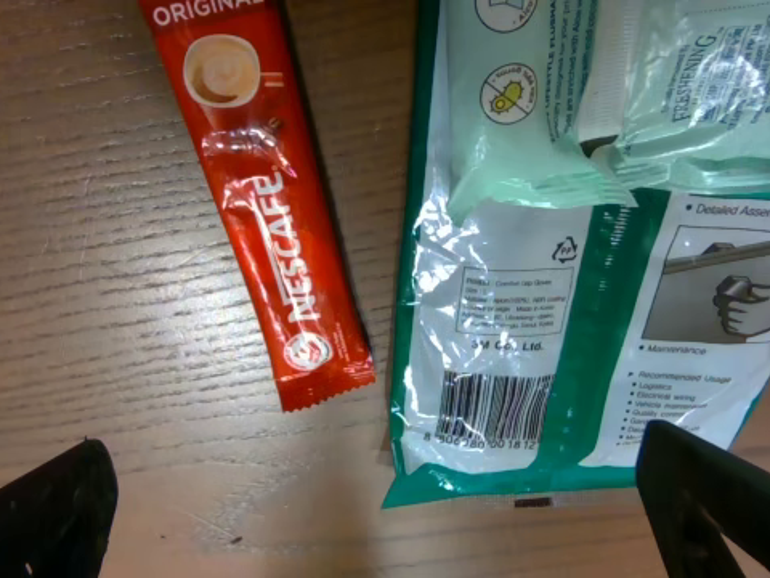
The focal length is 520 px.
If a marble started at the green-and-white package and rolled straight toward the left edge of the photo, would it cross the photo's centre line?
yes

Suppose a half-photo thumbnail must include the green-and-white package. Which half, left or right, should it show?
right

